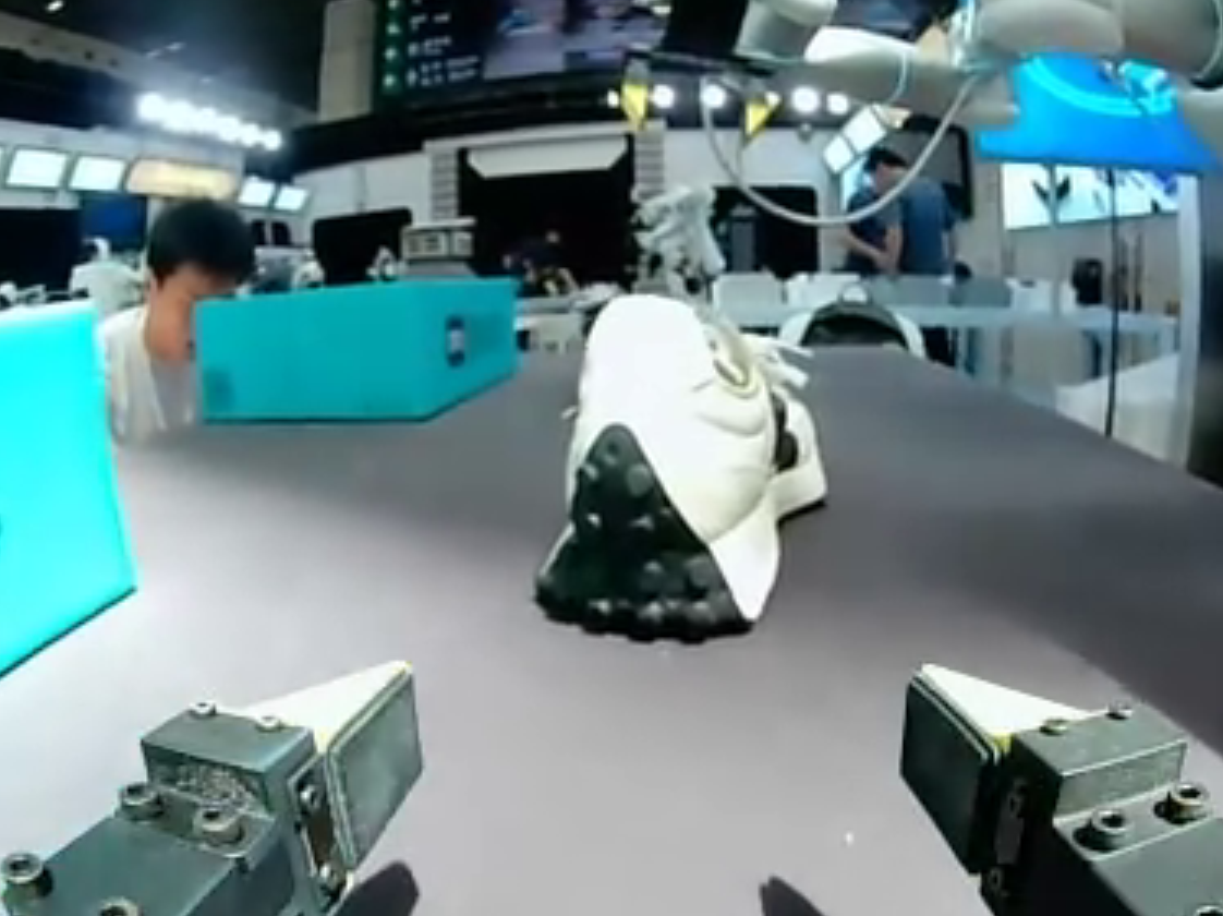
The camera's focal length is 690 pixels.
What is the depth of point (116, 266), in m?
4.443
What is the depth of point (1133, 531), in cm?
32.0
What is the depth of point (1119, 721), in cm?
6.9
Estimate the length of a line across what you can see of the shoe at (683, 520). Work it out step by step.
True span ≈ 13.1 cm
Opposite edges: (659, 637), (726, 320)
Apparent span = √((726 - 659)² + (637 - 320)²) = 324 px
